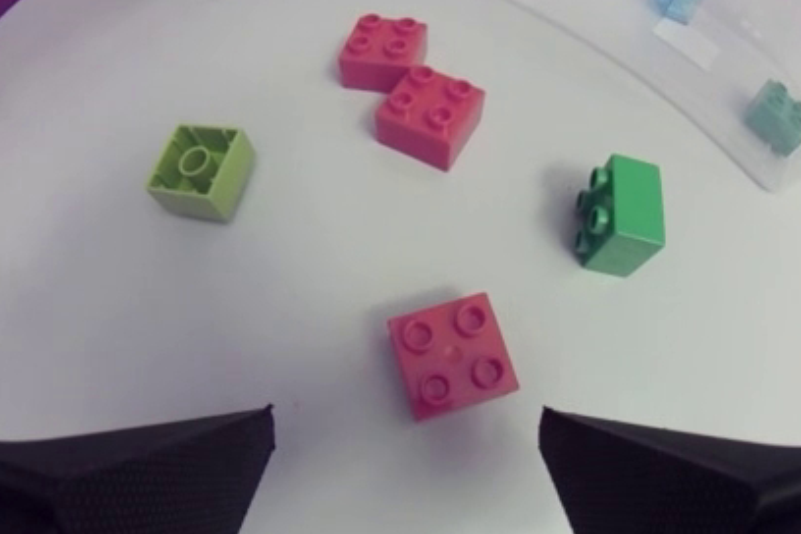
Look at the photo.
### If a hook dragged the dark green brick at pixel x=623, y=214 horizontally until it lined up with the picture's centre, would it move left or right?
Left.

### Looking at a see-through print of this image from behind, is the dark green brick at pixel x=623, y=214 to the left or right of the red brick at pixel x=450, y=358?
Left.

